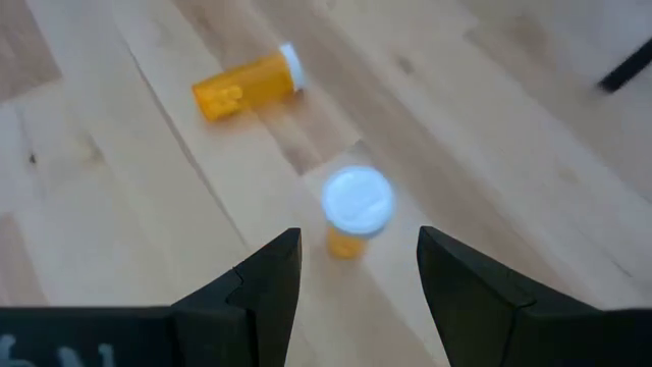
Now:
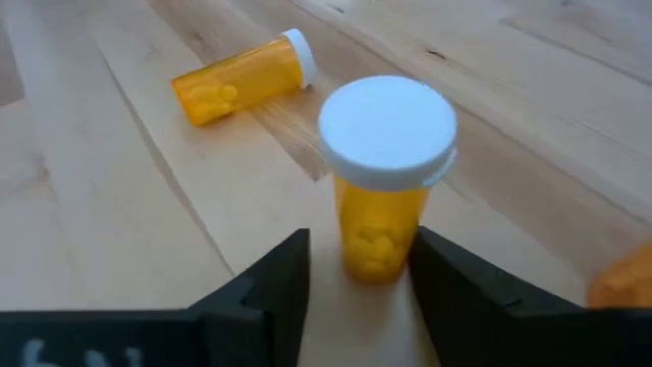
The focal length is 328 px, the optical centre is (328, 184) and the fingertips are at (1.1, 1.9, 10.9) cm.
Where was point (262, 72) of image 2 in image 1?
[262, 82]
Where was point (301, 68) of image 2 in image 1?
[292, 78]
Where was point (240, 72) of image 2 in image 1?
[246, 81]
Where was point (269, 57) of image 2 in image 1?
[268, 69]
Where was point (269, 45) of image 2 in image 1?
[269, 58]
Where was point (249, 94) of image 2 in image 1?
[252, 98]
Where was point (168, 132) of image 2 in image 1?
[188, 121]
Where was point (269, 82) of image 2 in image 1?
[268, 89]
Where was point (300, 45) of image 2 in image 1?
[291, 59]
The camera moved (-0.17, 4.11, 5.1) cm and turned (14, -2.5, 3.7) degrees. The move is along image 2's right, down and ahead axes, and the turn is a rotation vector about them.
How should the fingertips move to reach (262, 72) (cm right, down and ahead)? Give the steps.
In image 1: (262, 82)
Lens distortion: small
Without the rotation = (262, 82) rotated by (-14, 2.5, -3.7) degrees = (276, 169)
Parallax in y = 169 − 72 = 97 px
Pixels from centre = 169 − 184 = -15 px
Depth = (focal length × move down − pixels from centre × move ahead) / parallax = (328 × 4.11 − (-15) × 5.1) / 97 = (1348.08 − (-76.5)) / 97 = 1424.58 / 97 = 14.7 cm
Right of the camera = (x − centre x) × depth / focal length = (262 − 328) × 14.7 / 328 = -3.0 cm
Down from the camera = (y − centre y) × depth / focal length = (72 − 184) × 14.7 / 328 = -5.0 cm
Offset = (right, down, depth) − fingertips = (-3.0, -5.0, 14.7) − (1.1, 1.9, 10.9) = (-4.1, -6.9, 3.8) cm
If I closed now, would that point be between the fingertips? no
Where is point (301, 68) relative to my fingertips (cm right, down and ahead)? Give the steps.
In image 1: (292, 78)
Lens distortion: small
Without the rotation = (292, 78) rotated by (-14, 2.5, -3.7) degrees = (304, 164)
Parallax in y = 164 − 68 = 96 px
Pixels from centre = 164 − 184 = -20 px
Depth = (focal length × move down − pixels from centre × move ahead) / parallax = (328 × 4.11 − (-20) × 5.1) / 96 = (1348.08 − (-102)) / 96 = 1450.08 / 96 = 15.1 cm
Right of the camera = (x − centre x) × depth / focal length = (301 − 328) × 15.1 / 328 = -1.2 cm
Down from the camera = (y − centre y) × depth / focal length = (68 − 184) × 15.1 / 328 = -5.3 cm
Offset = (right, down, depth) − fingertips = (-1.2, -5.3, 15.1) − (1.1, 1.9, 10.9) = (-2.3, -7.2, 4.2) cm
If I closed now, would that point be between the fingertips? no
